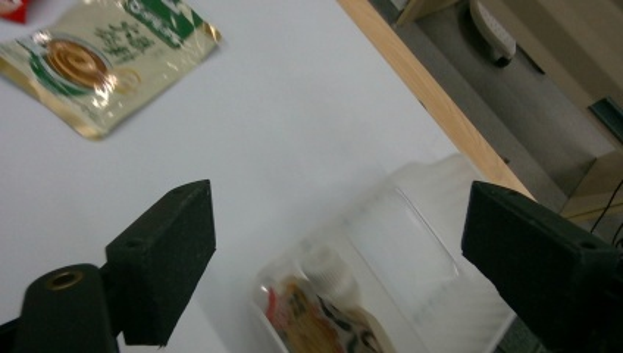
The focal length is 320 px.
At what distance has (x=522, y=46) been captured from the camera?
119.7cm

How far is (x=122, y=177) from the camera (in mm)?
278

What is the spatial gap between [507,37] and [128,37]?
1823mm

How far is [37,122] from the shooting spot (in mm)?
273

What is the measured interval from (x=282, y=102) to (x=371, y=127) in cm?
11.3

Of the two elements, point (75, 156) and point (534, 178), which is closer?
point (75, 156)

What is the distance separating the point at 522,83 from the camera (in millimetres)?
1669

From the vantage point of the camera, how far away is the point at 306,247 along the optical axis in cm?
30.7

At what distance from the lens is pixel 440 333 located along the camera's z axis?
12.06 inches

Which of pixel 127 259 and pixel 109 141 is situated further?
pixel 109 141

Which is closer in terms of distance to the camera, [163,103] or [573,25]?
[163,103]

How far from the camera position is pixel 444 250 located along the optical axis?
356 mm

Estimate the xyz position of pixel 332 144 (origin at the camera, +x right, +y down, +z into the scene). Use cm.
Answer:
(2.5, -3.6, 36.6)

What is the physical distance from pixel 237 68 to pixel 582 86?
4.255 feet

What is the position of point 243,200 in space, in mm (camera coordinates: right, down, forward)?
(-65, 24, 305)

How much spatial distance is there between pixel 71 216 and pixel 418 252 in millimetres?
325

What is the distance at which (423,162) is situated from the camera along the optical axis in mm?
402
